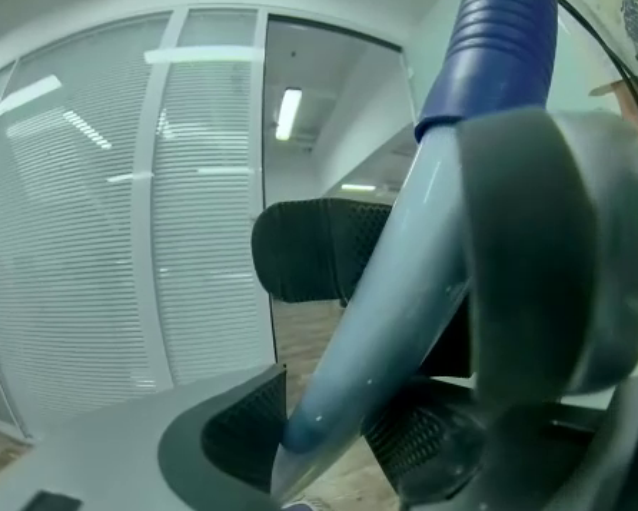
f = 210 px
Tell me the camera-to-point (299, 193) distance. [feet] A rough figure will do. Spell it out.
fifteen feet
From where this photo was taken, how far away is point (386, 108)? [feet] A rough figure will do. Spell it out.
seven feet
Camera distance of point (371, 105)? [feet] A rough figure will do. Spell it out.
eight feet
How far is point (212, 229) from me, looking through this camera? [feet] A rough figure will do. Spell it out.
three feet
